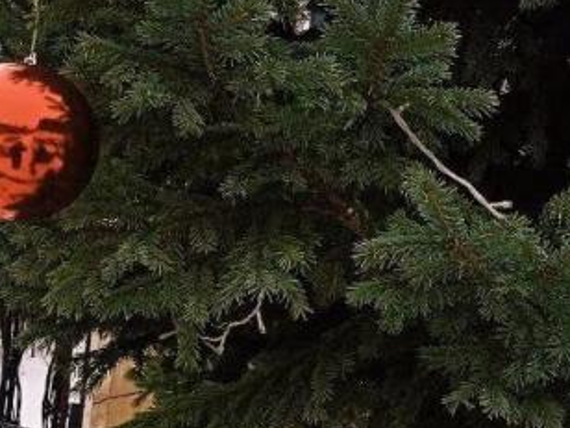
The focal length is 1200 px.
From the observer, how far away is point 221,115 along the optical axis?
55.1 inches

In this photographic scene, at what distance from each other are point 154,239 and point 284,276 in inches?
6.8

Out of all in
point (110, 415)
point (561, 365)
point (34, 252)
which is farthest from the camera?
point (110, 415)

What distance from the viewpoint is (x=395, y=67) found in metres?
1.35

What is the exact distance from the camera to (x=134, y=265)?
59.5 inches

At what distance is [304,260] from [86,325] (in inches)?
40.2

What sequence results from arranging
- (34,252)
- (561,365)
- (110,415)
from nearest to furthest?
(561,365), (34,252), (110,415)

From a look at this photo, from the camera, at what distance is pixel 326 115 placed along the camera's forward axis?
1.39 metres

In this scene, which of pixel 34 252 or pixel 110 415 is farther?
pixel 110 415

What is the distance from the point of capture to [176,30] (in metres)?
1.31

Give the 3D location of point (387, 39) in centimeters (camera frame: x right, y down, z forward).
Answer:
(11, -19, 127)

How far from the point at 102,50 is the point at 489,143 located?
930 mm

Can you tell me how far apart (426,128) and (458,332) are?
28cm

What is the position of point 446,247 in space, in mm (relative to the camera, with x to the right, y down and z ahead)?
(166, 34, 1218)

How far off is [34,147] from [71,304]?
0.75ft

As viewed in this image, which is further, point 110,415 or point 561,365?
point 110,415

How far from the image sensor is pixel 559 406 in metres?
1.28

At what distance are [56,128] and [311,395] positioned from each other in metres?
0.50

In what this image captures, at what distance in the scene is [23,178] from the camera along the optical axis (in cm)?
134

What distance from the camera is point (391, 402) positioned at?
1.55 metres

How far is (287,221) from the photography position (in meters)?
1.46

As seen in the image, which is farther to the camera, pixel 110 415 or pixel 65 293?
pixel 110 415

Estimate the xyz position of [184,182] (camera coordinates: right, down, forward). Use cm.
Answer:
(-13, -4, 154)
